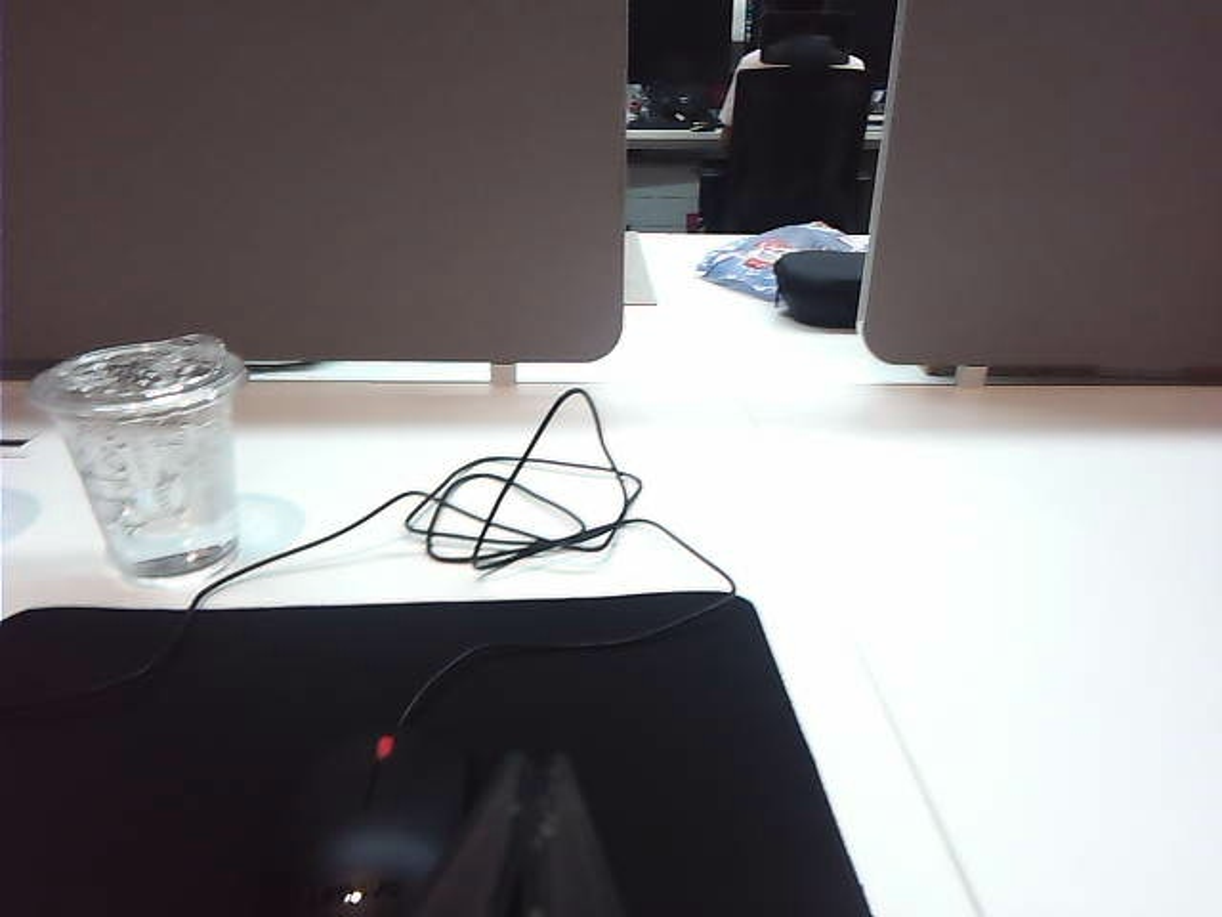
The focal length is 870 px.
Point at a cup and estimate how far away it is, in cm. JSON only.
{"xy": [142, 411], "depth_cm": 40.6}
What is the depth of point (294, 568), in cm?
47.0
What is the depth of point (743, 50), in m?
3.631
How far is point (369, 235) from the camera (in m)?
0.675
